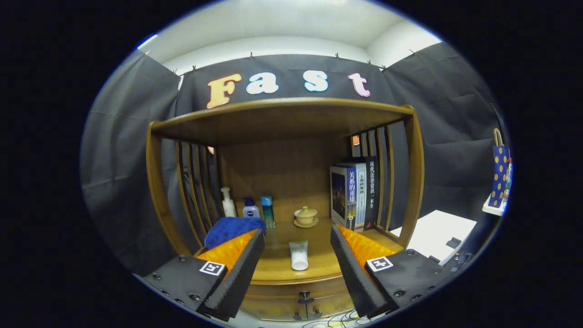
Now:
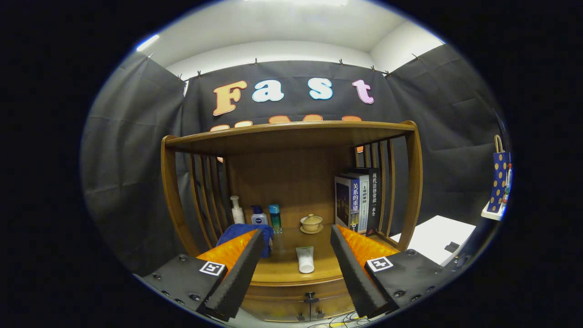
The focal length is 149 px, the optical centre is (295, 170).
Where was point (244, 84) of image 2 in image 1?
[238, 77]
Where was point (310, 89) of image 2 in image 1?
[305, 81]
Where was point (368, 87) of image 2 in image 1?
[364, 81]
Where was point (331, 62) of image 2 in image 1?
[327, 56]
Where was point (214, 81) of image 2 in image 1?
[208, 75]
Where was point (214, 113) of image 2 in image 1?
[207, 105]
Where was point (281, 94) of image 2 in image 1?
[276, 87]
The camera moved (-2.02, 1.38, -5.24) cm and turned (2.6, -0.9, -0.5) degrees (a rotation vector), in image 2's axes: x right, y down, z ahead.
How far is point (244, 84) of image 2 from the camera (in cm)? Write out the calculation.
In image 1: (238, 77)
Lens distortion: too large to triangulate
Depth by eye: about 89.5 cm
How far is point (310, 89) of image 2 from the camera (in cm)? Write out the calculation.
In image 1: (305, 81)
Lens distortion: too large to triangulate
Depth by eye: about 92.9 cm
